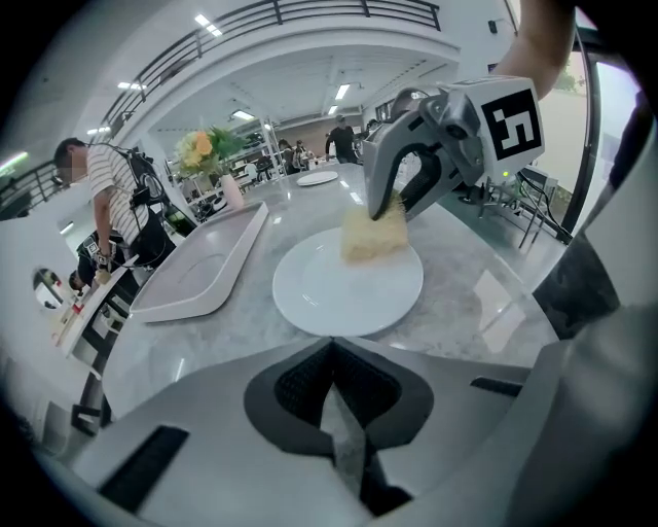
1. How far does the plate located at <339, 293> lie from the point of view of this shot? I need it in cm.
around 13.9 centimetres
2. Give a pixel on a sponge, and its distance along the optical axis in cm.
<372, 237>, 15.3 centimetres
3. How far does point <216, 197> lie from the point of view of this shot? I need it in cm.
around 237.4 centimetres
